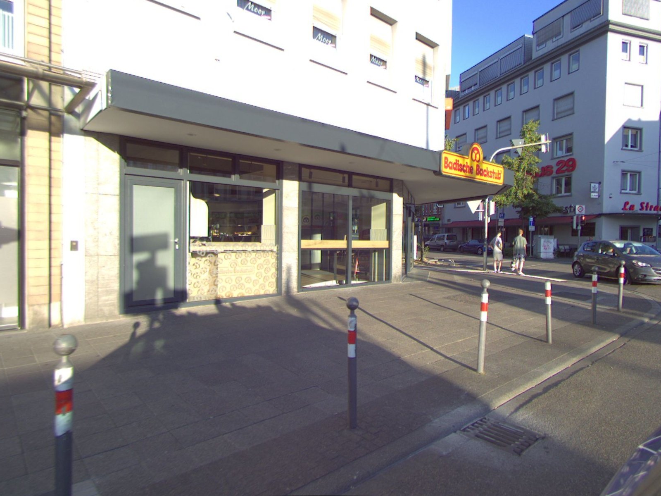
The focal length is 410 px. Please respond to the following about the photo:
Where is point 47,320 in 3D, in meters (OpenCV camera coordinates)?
(-4.01, 0.99, 5.76)

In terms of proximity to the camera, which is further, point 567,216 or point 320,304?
point 567,216

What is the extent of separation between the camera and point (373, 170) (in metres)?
9.79

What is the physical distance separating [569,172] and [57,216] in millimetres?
35618

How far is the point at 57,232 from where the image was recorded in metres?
5.92

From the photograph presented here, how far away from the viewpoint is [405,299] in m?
8.50

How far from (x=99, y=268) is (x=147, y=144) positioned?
6.75 feet

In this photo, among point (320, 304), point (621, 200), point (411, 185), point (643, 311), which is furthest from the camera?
point (621, 200)

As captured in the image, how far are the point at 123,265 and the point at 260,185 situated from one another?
2886 mm

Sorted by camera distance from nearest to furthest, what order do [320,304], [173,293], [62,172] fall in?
[62,172] → [173,293] → [320,304]

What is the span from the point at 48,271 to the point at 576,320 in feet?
28.2

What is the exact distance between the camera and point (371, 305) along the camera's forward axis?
7.78 metres

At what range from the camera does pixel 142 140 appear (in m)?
6.55

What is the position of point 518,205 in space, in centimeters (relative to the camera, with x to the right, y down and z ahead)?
(1521, -332, 3343)

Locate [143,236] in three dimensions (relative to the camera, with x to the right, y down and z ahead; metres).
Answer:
(-3.06, -0.18, 6.66)

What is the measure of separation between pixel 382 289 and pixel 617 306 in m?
4.93

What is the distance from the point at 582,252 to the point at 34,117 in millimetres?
17671

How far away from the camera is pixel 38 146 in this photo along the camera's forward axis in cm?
563

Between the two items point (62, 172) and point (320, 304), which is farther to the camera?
point (320, 304)

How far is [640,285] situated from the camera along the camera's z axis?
12970mm

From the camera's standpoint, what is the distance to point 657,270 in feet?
42.8

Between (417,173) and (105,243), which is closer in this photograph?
(105,243)

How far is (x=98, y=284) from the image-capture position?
242 inches
